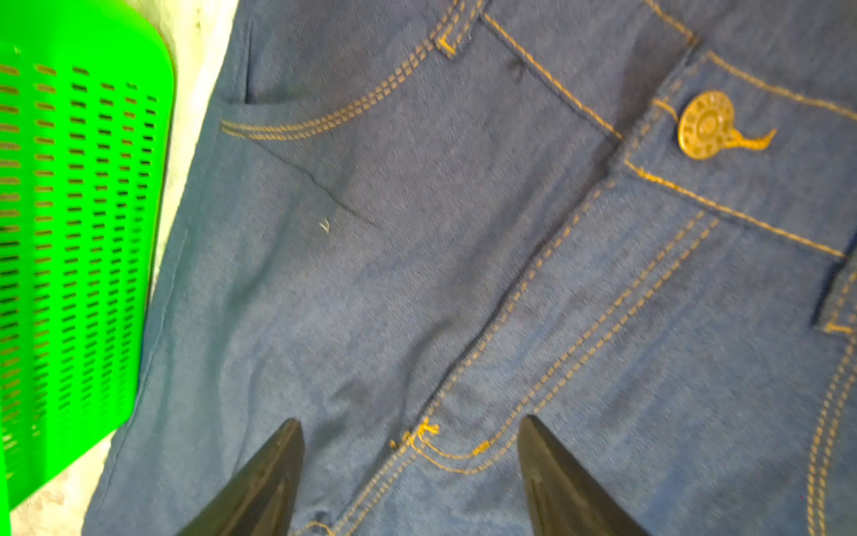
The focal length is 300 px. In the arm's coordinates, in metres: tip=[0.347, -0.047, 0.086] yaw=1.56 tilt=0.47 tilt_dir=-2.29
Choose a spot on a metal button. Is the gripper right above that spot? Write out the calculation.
Metal button: pixel (704, 125)
Going straight down, the gripper lands at: (452, 341)
Offset right in the image ≈ 0.092 m
Offset up in the image ≈ 0.093 m
Image right, in the arm's axes = (cos(yaw), sin(yaw)) = (cos(1.56), sin(1.56)) = (0.011, 1.000)
Image up, in the arm's axes = (-sin(yaw), cos(yaw)) = (-1.000, 0.011)
Move = offset right · image right + offset up · image up = 0.092 · (0.011, 1.000) + 0.093 · (-1.000, 0.011) = (-0.092, 0.093) m
Target = tip + move = (0.347, -0.047) + (-0.092, 0.093) = (0.255, 0.046) m
Length of the move = √((-0.092)² + 0.093²) = 0.131 m
Lined up (within 0.02 m)? 0.131 ≥ 0.02, so no
